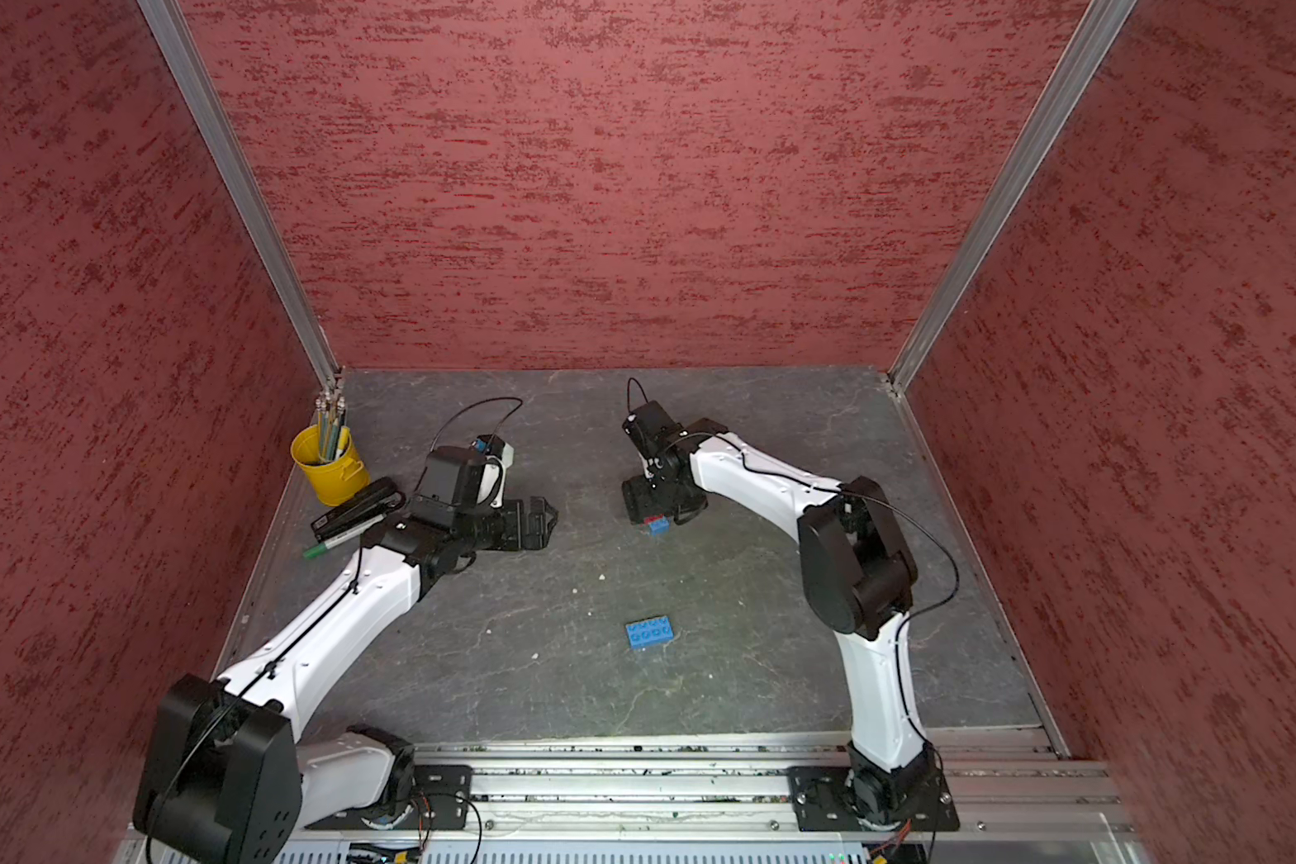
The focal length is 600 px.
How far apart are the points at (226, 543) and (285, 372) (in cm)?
33.3
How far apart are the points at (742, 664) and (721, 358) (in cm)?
61.4
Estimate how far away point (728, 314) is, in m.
1.15
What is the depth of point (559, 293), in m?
1.11
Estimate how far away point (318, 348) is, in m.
1.19
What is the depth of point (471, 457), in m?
0.67
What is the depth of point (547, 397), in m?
1.19
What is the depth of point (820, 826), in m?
0.74
